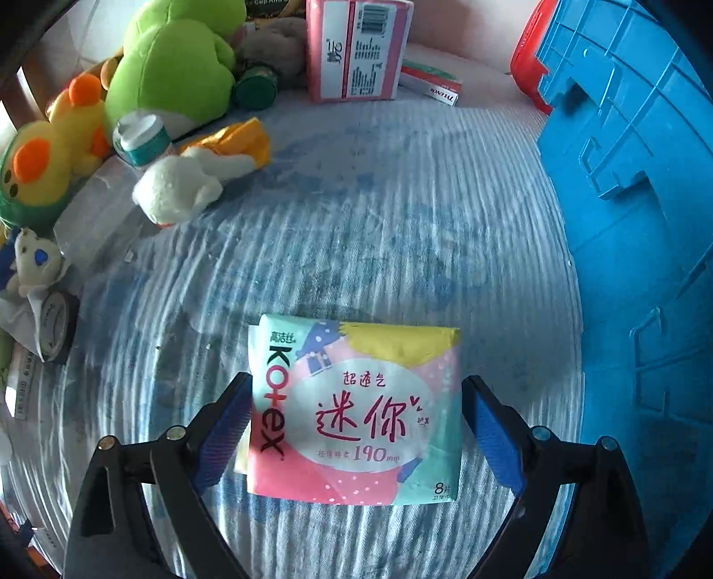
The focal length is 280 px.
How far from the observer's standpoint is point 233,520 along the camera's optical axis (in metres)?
0.101

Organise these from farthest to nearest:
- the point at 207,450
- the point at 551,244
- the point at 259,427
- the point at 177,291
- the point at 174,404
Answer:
the point at 551,244
the point at 177,291
the point at 174,404
the point at 259,427
the point at 207,450

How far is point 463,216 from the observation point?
0.179m

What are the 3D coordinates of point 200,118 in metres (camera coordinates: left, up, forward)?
(0.133, 0.156, 0.166)

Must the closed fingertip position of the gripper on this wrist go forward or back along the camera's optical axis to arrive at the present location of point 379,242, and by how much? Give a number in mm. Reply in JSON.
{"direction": "forward", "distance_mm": 34}

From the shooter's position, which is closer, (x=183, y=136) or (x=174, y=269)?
(x=174, y=269)

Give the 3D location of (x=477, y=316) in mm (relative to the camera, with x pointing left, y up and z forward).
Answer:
(-73, -9, 155)

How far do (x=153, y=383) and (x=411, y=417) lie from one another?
0.139 metres

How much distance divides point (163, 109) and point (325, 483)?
257 mm

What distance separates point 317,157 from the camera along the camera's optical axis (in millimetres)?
184

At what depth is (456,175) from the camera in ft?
0.636

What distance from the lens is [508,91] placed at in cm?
29.3

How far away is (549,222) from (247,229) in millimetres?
242

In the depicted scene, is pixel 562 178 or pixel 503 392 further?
pixel 562 178

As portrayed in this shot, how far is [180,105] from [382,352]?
230 mm

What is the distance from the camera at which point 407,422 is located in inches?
3.88

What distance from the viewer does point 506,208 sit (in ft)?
0.622

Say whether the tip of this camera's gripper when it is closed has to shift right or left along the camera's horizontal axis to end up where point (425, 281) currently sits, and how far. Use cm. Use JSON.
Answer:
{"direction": "right", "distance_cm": 4.0}

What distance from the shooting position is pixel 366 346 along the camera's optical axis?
0.107m

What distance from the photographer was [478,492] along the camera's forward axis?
11.9 cm

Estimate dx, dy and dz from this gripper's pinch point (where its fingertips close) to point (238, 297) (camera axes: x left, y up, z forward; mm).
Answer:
(66, 39, 14)

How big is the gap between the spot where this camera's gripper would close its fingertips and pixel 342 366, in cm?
2.8

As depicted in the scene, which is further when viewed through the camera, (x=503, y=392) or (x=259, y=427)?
(x=503, y=392)

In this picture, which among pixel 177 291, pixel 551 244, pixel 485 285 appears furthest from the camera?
pixel 551 244

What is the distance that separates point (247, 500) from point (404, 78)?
39.2 cm

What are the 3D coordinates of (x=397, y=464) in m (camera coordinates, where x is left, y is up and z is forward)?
(-0.016, -0.064, 0.093)

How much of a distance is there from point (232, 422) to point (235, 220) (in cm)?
12.5
